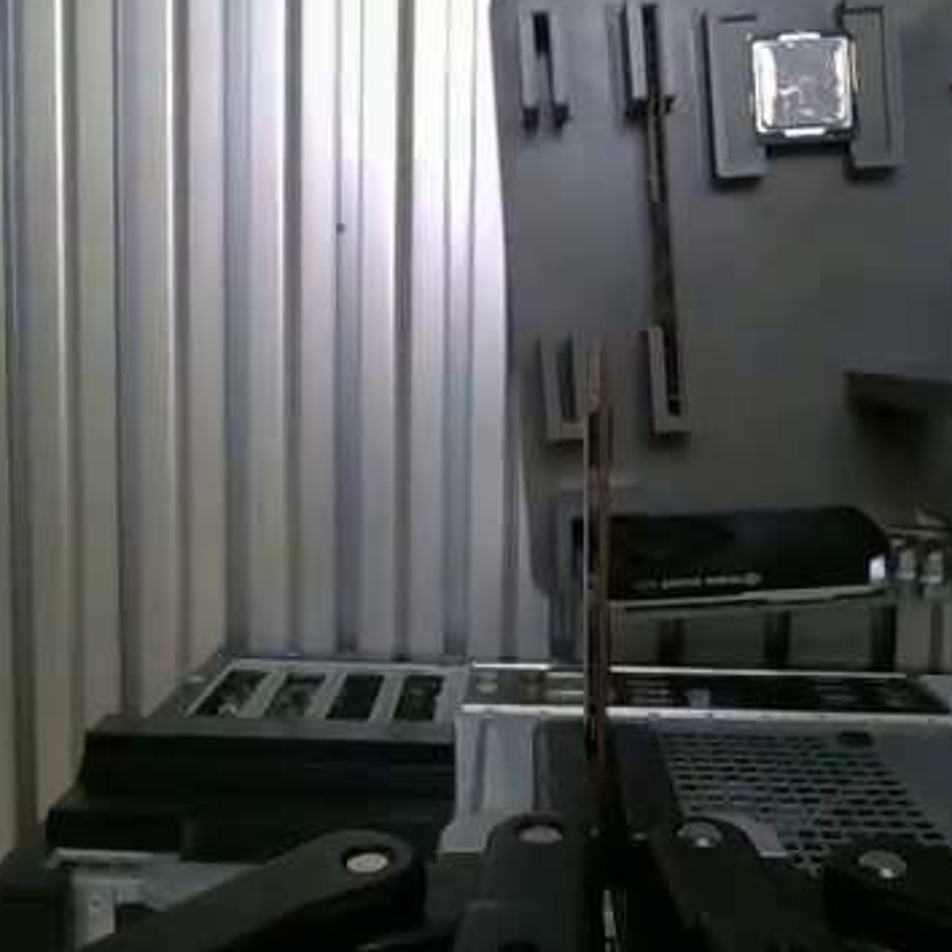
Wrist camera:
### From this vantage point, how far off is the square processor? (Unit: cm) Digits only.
35.5

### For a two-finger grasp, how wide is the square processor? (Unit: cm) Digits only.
3.4

